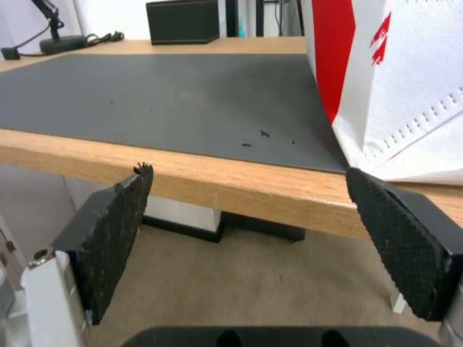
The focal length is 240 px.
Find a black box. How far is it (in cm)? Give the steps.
Location: (177, 22)
Edges: (148, 23), (218, 20)
Apparent size = √((218 - 148)² + (23 - 20)²) = 70 px
True size ≈ 22.9 cm
Distance from the camera = focal length × true size / apparent size = 240 × 22.9 / 70 = 78.5 cm
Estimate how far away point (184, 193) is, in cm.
23.1
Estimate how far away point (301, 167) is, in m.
0.217
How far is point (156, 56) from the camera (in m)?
0.633
